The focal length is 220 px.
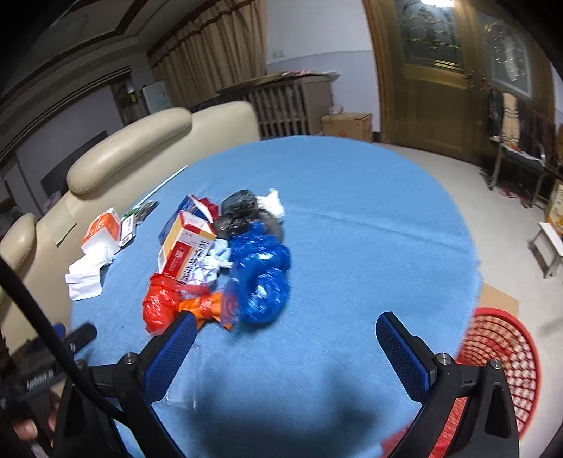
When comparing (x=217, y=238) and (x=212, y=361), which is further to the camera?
(x=217, y=238)

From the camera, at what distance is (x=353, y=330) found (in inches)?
7.56

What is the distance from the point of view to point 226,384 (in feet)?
0.567

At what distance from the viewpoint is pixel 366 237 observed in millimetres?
279

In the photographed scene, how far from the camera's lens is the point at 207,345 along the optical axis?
0.678 feet

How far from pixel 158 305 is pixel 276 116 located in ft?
7.452

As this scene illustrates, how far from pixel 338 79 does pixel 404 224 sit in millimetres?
2496

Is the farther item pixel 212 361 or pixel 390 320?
pixel 212 361

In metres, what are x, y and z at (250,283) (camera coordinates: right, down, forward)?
(-0.031, 0.032, 0.191)

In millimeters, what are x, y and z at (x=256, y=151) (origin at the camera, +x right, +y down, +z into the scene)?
(-92, -311, 644)

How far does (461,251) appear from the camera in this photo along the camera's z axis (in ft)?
0.738

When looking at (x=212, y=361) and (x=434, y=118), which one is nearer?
(x=212, y=361)

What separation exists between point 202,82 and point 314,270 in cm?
393.6

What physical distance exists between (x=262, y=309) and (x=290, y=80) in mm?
2120

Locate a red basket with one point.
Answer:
(509, 340)

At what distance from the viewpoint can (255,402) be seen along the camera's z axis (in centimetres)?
15.7

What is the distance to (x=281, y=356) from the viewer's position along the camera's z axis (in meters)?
0.188

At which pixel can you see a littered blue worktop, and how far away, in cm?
[369, 229], 28.9 cm

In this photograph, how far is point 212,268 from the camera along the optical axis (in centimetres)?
25.5
